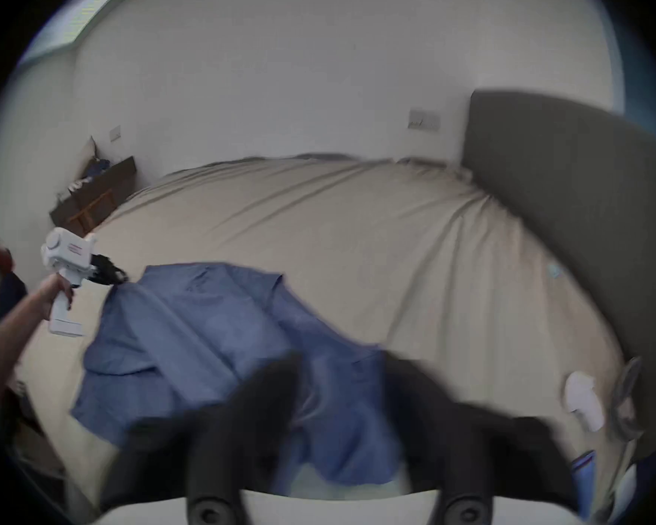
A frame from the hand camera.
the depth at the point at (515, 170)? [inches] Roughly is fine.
21 inches.

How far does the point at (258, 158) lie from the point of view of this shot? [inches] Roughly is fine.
About 44 inches.

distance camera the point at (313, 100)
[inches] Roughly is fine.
Around 35 inches.

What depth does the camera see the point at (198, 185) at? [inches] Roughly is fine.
Looks like 33 inches.

